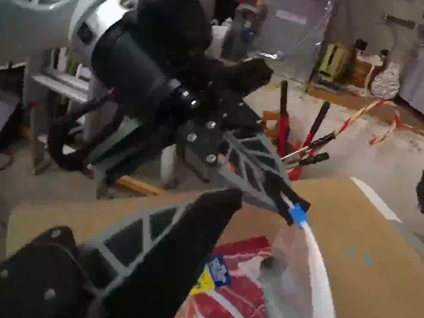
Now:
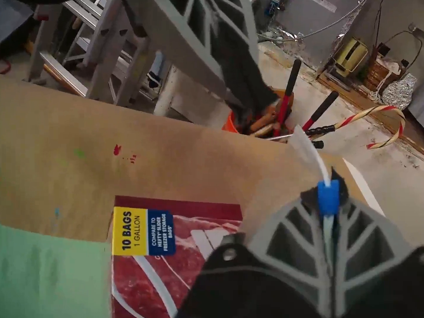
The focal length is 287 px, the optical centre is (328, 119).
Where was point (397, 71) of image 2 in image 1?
[379, 62]
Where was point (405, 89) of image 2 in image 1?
[391, 77]
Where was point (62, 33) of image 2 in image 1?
[52, 112]
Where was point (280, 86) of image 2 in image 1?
[273, 108]
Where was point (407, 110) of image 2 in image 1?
[398, 97]
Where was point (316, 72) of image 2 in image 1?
[303, 85]
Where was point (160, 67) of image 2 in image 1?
hidden
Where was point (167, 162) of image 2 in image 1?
hidden
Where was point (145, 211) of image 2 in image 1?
hidden
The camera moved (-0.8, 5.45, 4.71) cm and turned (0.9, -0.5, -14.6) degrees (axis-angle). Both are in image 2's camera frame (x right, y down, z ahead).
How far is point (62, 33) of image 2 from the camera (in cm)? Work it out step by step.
In image 1: (52, 112)
Lens distortion: too large to triangulate
Depth ≈ 118.7 cm
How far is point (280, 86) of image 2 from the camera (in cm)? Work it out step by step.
In image 1: (273, 108)
Lens distortion: small
Corrected for the turn = (273, 108) rotated by (-0.9, 0.5, 14.6) degrees = (280, 99)
Disparity in y = 99 − 86 = 13 px
Pixels from centre = 99 − 119 = -20 px
Depth = (focal length × move down − pixels from centre × move ahead) / disparity = (287 × 5.45 − (-20) × 4.71) / 13 = (1564.15 − (-94.2)) / 13 = 1658.35 / 13 = 127.6 cm
